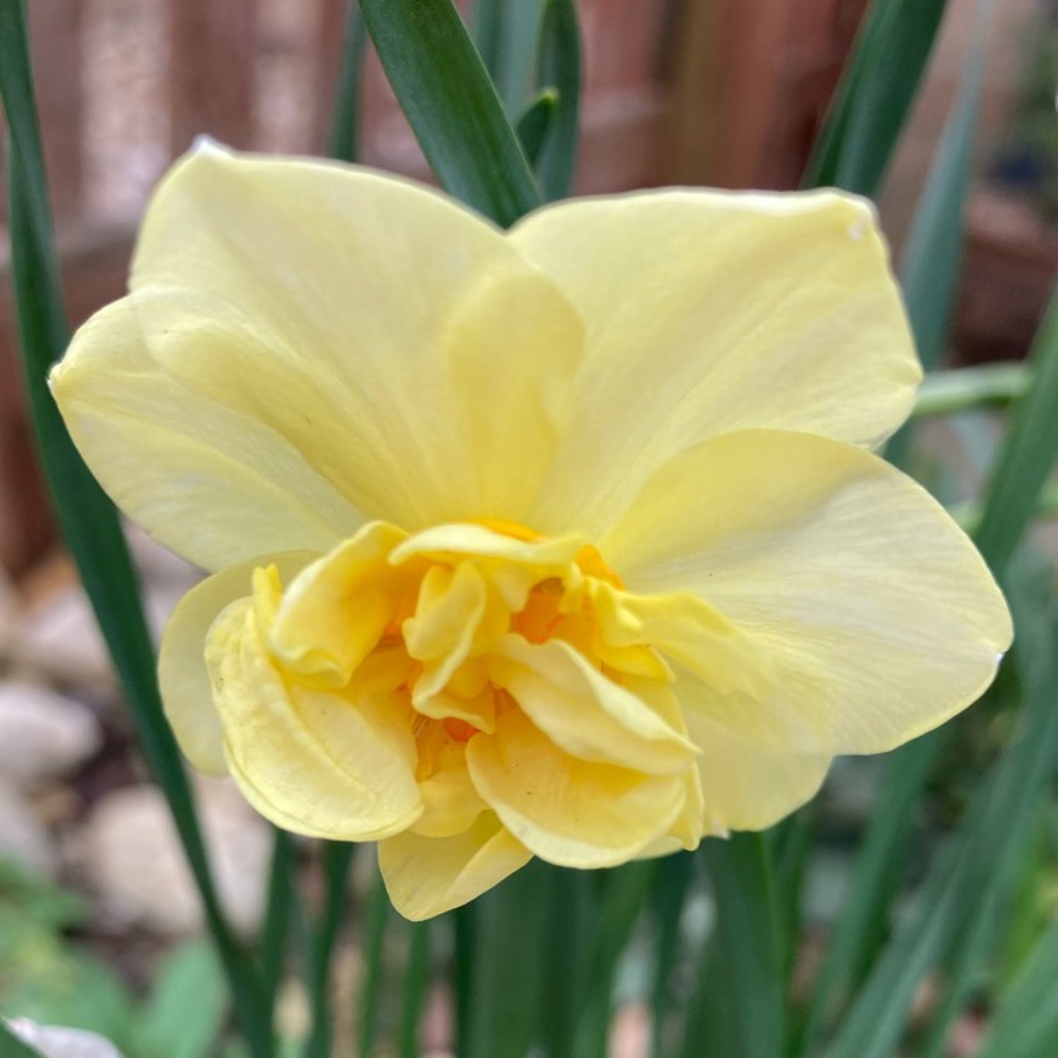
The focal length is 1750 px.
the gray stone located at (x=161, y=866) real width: 64 mm
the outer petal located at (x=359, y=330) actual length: 38 mm
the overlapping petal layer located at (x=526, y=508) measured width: 82 mm
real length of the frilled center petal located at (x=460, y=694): 41 mm
